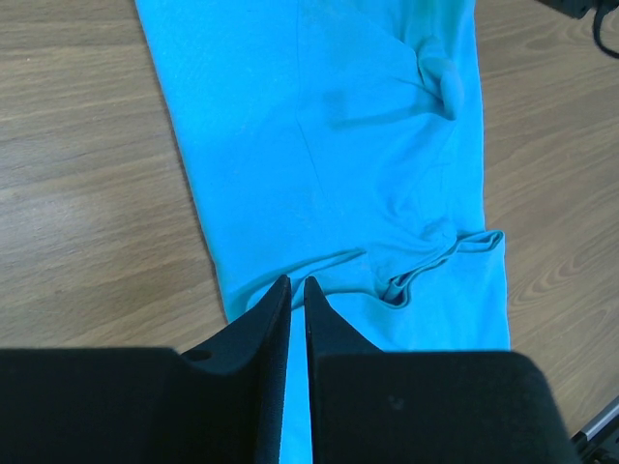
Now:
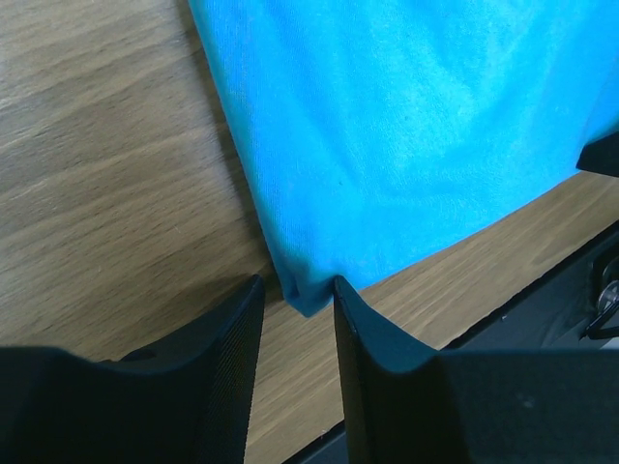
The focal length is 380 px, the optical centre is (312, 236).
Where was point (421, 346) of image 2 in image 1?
on the gripper
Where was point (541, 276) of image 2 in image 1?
out of view
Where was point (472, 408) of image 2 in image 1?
on the gripper
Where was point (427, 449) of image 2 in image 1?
on the gripper
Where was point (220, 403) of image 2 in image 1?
on the gripper
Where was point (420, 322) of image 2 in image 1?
out of view
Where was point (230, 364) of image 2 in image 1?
on the gripper
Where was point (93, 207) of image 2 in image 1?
out of view
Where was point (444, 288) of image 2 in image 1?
out of view
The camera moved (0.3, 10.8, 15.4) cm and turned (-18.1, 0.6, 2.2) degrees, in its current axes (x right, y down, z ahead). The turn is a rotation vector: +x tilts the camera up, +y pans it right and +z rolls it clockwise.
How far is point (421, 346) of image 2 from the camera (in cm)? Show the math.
In image 1: it moves with the camera, so can't triangulate
Depth by eye ≈ 8.1 cm
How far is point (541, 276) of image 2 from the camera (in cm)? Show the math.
In image 1: out of view, so can't triangulate
Depth by eye ≈ 26.7 cm
